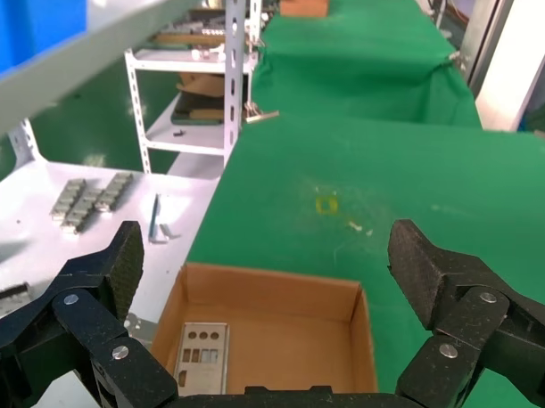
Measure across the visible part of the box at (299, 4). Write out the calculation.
True size ≈ 19.9 cm
Opposite edges: (280, 4), (328, 4)
Size in pixels = 328 − 280 = 48 px
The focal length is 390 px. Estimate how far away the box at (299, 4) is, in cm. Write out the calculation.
Depth = focal length × true size / size in pixels = 390 × 19.9 / 48 = 161.7 cm
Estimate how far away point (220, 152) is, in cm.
161.0
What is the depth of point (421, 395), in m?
0.072
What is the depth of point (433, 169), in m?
0.628
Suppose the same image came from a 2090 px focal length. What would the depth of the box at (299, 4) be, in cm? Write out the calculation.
Depth = focal length × true size / size in pixels = 2090 × 19.9 / 48 = 866.5 cm
